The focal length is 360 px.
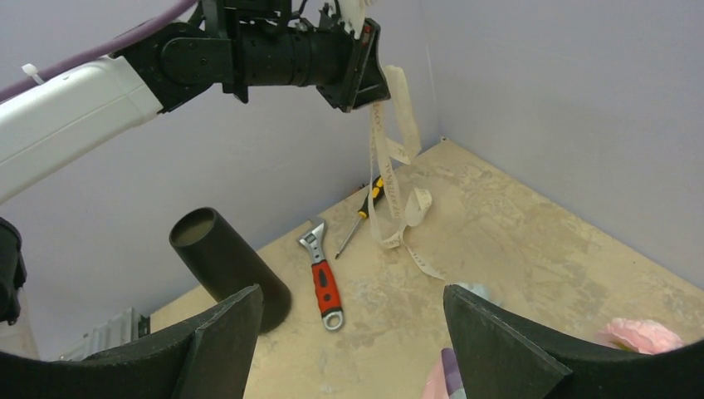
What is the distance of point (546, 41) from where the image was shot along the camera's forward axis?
455 mm

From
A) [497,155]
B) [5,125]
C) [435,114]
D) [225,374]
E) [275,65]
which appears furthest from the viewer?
[435,114]

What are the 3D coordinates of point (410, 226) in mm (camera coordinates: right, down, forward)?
(93, 40, 644)

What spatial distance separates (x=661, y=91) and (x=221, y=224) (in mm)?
520

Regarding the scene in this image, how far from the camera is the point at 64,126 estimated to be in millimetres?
260

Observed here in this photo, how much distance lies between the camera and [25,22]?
0.43 metres

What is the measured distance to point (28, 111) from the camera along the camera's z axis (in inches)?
9.72

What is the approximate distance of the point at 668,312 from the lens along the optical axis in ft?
1.39

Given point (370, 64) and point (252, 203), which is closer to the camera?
point (370, 64)

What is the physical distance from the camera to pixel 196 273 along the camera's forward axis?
0.47 metres

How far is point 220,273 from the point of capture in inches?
18.78

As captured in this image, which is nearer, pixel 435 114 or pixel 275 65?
pixel 275 65

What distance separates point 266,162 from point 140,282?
331mm

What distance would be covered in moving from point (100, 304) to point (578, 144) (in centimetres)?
84.4

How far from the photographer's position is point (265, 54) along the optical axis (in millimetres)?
322

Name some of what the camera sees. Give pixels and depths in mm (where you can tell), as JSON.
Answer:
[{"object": "cream ribbon", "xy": [397, 190]}, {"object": "dark vase", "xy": [225, 261], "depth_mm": 474}, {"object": "red-handled wrench", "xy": [322, 273], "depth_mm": 607}, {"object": "yellow-and-black screwdriver", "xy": [365, 213], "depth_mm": 686}]

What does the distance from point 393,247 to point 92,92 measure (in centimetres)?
46.7

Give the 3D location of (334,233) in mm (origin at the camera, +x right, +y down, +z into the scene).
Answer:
(-45, 56, 689)
